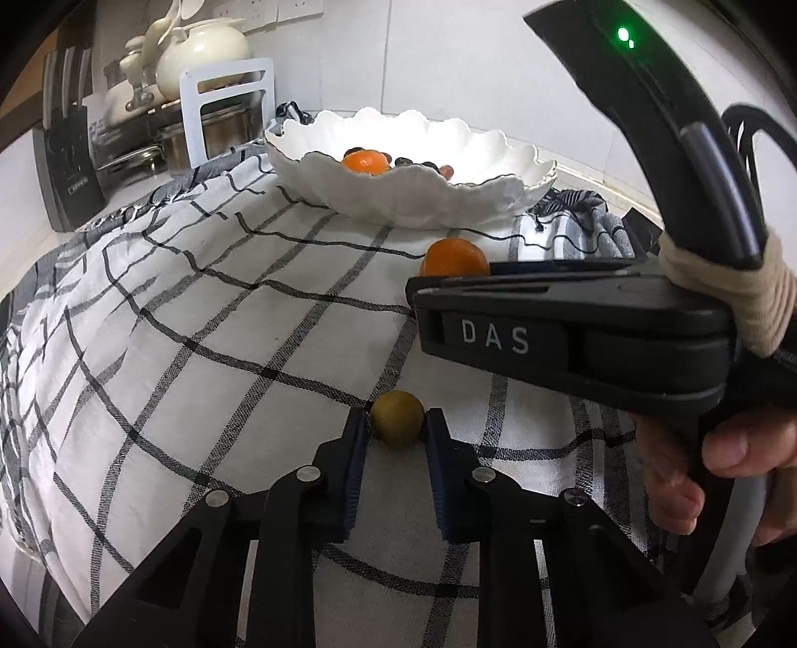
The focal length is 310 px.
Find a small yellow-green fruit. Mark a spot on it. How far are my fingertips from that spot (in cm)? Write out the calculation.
Where the fingertips would meet: at (394, 418), depth ≈ 13.1 cm
Small yellow-green fruit: at (397, 412), depth ≈ 11.6 cm
Forward = object depth - fingertip depth = 11.6 - 13.1 = -1.5 cm
Right of the fingertips ≈ 0.1 cm
Down from the fingertips ≈ -0.6 cm
Straight-line distance = √(forward² + right² + down²) = √((-1.5)² + 0.1² + (-0.6)²) = 1.6 cm
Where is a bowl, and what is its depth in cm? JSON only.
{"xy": [496, 181], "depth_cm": 16.4}
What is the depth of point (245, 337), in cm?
15.6
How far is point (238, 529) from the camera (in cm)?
6.2
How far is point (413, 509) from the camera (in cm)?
10.7
